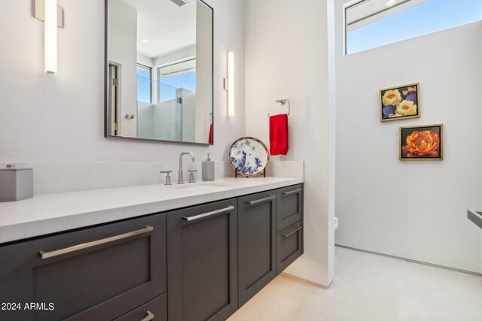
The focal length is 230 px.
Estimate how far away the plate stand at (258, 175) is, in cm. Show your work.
Opposite edges: (234, 173), (266, 173)
Actual size ≈ 29.6 cm
Apparent size = 266 − 234 = 32 px
Depth = focal length × actual size ÷ apparent size = 230 × 29.6 ÷ 32 = 212.8 cm
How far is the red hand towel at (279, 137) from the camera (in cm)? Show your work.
Opposite edges: (278, 114), (278, 155)
Actual size ≈ 37.8 cm
Apparent size = 155 − 114 = 41 px
Depth = focal length × actual size ÷ apparent size = 230 × 37.8 ÷ 41 = 212.0 cm
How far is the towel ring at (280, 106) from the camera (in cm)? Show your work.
Opposite edges: (269, 108), (290, 108)
Actual size ≈ 20.2 cm
Apparent size = 290 − 269 = 21 px
Depth = focal length × actual size ÷ apparent size = 230 × 20.2 ÷ 21 = 221.2 cm
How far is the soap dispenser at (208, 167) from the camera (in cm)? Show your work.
Opposite edges: (208, 152), (208, 181)
Actual size ≈ 22.7 cm
Apparent size = 181 − 152 = 29 px
Depth = focal length × actual size ÷ apparent size = 230 × 22.7 ÷ 29 = 180.0 cm
